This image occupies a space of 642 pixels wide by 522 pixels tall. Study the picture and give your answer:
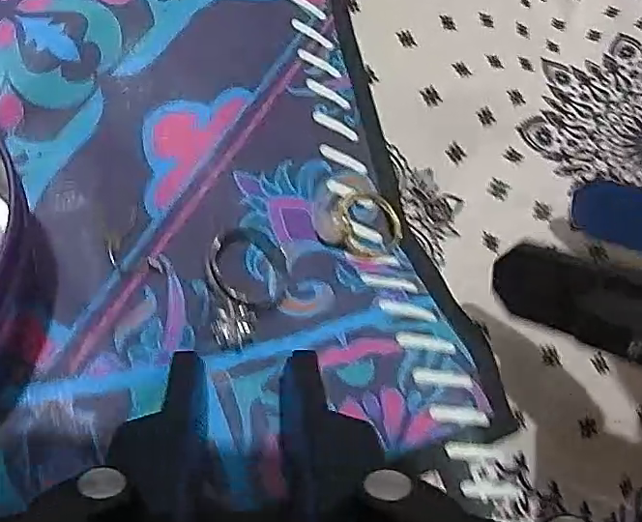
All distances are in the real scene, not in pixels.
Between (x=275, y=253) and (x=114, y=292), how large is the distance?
0.042 meters

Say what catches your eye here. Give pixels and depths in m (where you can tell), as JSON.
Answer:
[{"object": "patchwork bedspread", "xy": [91, 5], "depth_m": 0.142}, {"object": "gold ring", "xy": [366, 217]}, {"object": "purple heart-shaped box", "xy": [14, 217], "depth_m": 0.094}, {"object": "dark ring", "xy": [241, 266]}]

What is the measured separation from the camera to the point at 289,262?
0.497ft

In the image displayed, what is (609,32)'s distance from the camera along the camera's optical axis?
22.1 cm

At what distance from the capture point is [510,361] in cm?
15.2

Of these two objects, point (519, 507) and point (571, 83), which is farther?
point (571, 83)

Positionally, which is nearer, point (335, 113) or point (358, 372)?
point (358, 372)

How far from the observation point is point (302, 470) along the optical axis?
88 mm

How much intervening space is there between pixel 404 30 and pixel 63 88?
115 mm

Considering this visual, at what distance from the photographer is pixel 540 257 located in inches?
4.83

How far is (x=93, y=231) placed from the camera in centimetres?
13.2

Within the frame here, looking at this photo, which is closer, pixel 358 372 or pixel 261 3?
pixel 358 372

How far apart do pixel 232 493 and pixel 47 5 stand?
0.132m

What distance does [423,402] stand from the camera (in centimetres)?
13.9

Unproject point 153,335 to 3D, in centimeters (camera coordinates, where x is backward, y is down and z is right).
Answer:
(-12.8, 1.7, -3.7)

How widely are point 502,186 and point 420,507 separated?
13.6 centimetres

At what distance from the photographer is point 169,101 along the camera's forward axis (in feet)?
0.485

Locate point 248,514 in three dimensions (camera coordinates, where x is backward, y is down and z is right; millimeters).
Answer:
(-116, 53, -14)
